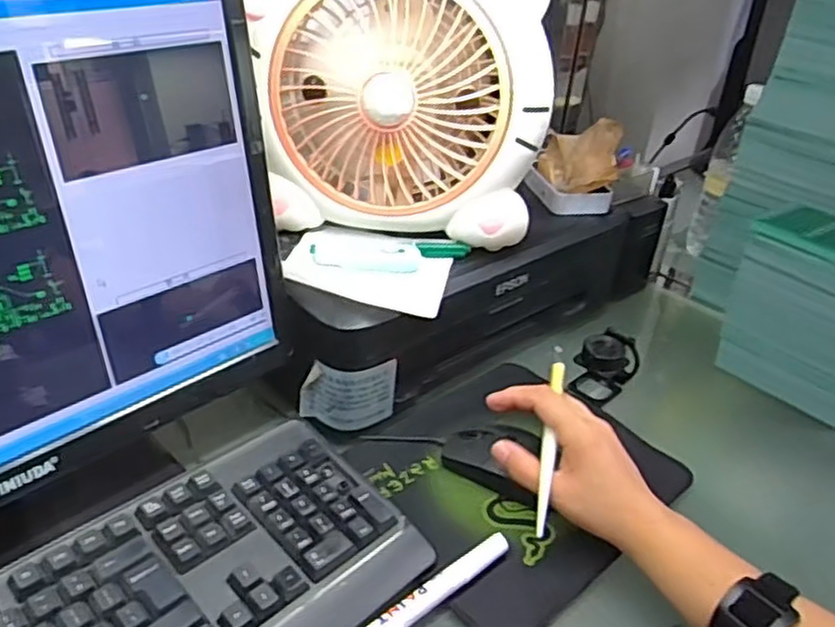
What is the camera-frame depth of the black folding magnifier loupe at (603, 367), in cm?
66.6
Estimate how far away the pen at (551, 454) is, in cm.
51.2
